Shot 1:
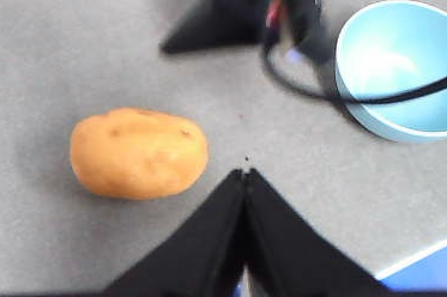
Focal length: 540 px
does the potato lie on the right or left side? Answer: Left.
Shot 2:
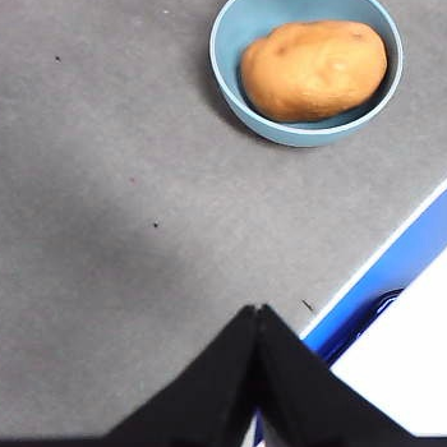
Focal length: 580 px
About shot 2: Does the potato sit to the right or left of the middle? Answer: Right.
